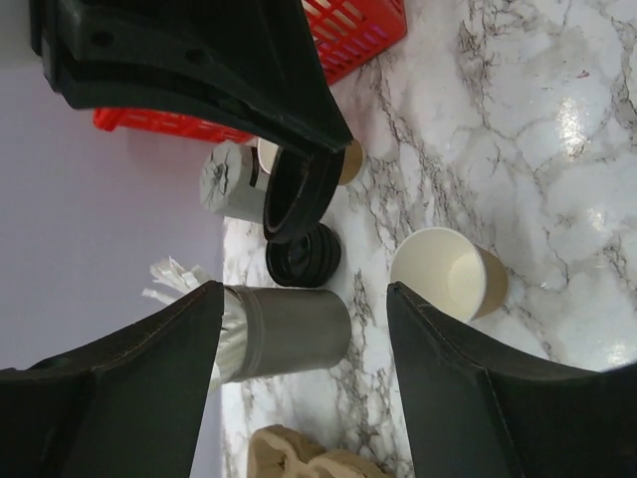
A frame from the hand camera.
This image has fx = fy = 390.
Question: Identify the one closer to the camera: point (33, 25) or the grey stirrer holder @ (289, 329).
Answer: Point (33, 25).

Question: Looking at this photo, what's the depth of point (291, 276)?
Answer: 50.8 centimeters.

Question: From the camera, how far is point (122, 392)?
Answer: 7.5 centimeters.

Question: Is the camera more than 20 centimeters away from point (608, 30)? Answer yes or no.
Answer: Yes.

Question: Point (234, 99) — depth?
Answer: 18.0 centimeters.

